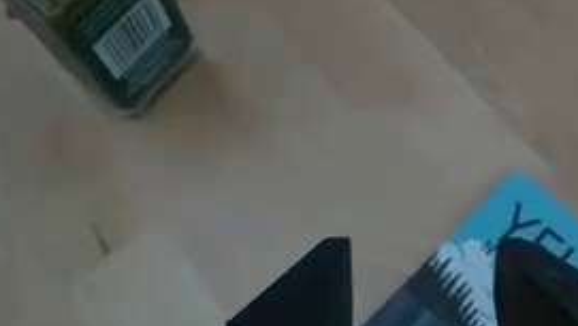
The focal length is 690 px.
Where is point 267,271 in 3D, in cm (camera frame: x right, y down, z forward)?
(-0.7, 4.0, 25.8)

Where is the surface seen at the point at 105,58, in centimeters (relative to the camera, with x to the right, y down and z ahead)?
(-6.3, -3.6, 24.7)

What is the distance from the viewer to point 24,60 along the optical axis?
30.3 cm

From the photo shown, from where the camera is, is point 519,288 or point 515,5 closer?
point 519,288

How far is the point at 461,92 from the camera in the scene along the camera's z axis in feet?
0.90

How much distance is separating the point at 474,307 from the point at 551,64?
0.11 meters

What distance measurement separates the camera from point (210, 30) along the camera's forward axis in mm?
298

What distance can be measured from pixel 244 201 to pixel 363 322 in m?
0.06

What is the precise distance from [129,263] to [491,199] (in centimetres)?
13.7

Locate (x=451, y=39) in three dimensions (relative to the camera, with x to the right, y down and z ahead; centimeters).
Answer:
(6.8, -5.2, 28.2)

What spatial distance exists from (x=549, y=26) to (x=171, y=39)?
154 mm

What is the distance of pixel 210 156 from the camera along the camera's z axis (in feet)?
0.91

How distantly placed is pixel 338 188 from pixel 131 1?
10.0 cm

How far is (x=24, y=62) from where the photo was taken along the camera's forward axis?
0.994 ft

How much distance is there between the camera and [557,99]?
26.7 centimetres

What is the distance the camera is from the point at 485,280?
240 millimetres

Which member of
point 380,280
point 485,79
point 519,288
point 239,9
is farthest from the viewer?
point 239,9

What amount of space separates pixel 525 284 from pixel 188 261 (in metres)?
0.19

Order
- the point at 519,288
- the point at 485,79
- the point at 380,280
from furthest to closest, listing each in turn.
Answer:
the point at 485,79
the point at 380,280
the point at 519,288

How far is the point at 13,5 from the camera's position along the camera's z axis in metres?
0.23

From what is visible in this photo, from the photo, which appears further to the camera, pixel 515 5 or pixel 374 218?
pixel 515 5

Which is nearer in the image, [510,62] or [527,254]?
[527,254]

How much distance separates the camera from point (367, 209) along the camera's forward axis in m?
0.26
